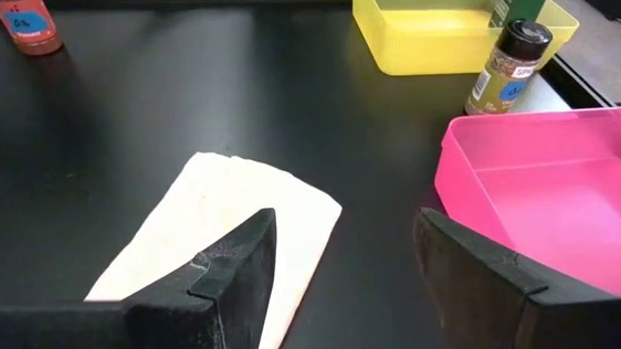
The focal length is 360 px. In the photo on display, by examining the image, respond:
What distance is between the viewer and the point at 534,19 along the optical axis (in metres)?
0.437

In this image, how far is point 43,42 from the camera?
41.2 cm

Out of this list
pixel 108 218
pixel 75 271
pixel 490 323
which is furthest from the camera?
pixel 108 218

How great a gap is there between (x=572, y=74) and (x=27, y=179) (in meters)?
0.603

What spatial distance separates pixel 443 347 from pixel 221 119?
0.932ft

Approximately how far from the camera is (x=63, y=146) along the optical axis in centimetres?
33.7

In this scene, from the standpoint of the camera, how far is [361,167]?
1.132 feet

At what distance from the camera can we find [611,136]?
0.345m

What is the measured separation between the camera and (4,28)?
0.453 meters

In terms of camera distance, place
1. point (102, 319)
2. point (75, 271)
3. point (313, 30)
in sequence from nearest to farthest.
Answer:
point (102, 319)
point (75, 271)
point (313, 30)

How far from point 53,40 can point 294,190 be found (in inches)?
13.93

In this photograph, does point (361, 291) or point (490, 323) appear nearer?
point (490, 323)

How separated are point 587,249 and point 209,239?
0.320m

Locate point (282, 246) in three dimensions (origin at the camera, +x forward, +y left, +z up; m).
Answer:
(0.283, 0.022, -0.056)

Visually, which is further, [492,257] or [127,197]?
[127,197]

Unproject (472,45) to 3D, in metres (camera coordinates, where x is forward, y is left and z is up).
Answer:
(0.419, -0.194, 0.154)

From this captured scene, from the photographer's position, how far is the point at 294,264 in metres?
0.275

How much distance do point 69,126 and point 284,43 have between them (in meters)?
0.267

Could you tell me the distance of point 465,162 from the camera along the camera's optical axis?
0.878 ft

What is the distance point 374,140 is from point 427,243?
0.925 ft

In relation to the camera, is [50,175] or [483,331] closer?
[483,331]

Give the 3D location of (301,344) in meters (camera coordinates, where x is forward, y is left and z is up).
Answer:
(0.245, 0.006, -0.114)

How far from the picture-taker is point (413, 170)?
34.8 centimetres
